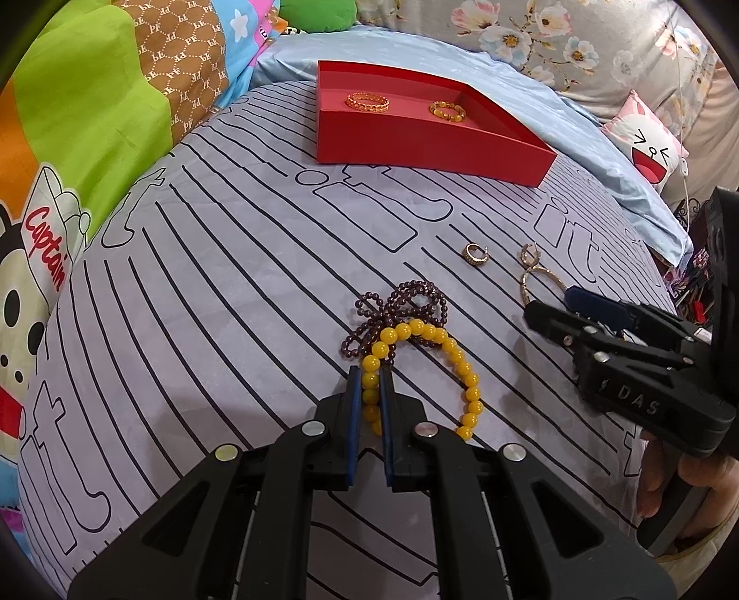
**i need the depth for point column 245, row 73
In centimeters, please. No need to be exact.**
32cm

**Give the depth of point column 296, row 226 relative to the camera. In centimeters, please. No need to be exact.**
17cm

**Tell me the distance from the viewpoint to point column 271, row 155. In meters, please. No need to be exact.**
0.21m

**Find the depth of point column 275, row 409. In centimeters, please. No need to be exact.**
11cm

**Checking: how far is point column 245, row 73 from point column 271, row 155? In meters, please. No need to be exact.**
0.29m

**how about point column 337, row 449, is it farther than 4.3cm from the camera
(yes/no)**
yes

